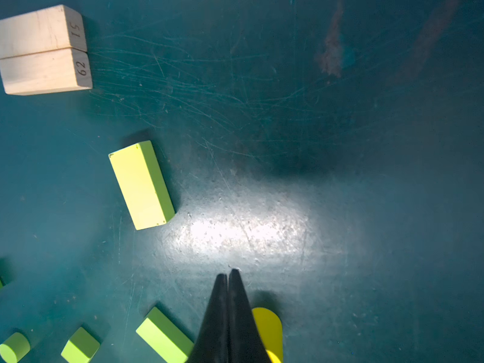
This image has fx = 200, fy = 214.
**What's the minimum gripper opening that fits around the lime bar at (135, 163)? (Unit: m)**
0.033 meters

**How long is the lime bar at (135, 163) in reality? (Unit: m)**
0.059 meters

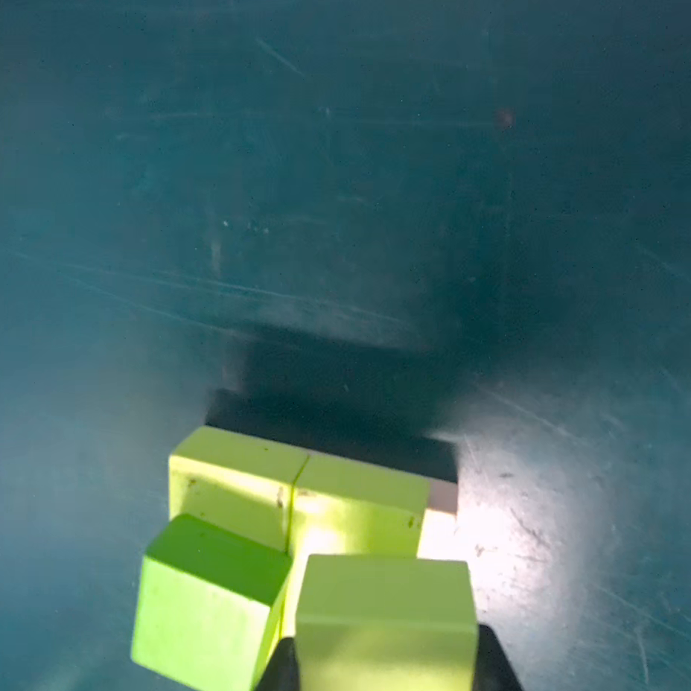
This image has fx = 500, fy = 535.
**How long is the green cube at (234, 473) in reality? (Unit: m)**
0.030 meters

